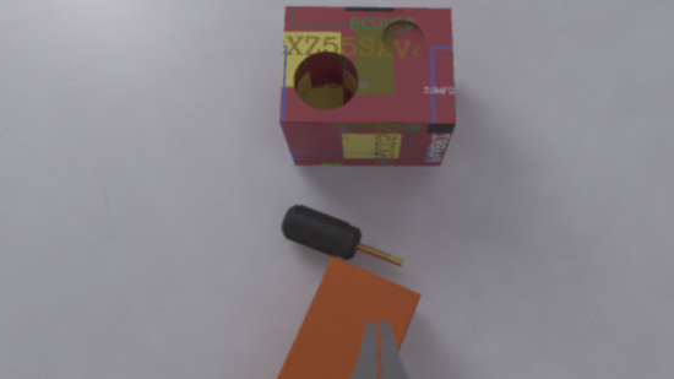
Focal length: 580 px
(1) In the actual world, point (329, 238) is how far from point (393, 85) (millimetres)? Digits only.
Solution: 102
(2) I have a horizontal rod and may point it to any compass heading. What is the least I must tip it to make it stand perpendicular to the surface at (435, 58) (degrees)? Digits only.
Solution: 90
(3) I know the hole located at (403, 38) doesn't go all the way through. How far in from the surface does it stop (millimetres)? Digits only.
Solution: 4
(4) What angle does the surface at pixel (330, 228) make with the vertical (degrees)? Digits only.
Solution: 82
